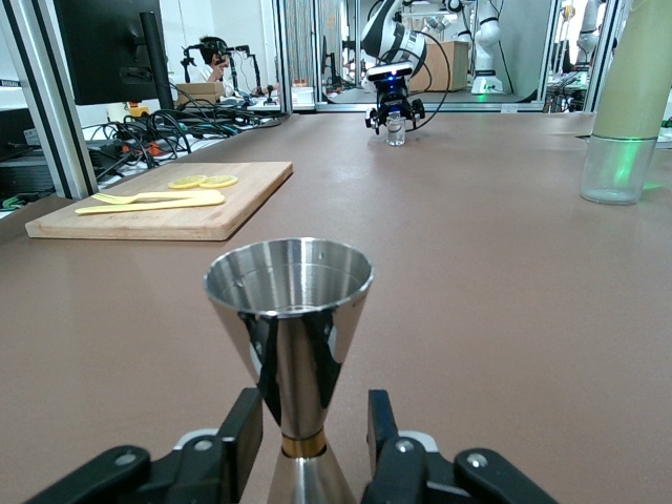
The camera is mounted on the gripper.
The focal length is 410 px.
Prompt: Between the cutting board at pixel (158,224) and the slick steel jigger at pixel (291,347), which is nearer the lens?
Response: The slick steel jigger

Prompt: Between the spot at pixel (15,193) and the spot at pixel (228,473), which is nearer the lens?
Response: The spot at pixel (228,473)

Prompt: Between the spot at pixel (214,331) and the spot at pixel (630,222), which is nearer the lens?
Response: The spot at pixel (214,331)

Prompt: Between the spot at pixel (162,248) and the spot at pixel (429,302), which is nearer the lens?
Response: The spot at pixel (429,302)

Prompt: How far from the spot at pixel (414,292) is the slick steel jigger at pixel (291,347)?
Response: 24.2 centimeters

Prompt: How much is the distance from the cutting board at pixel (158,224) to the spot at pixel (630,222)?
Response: 53.3 centimeters

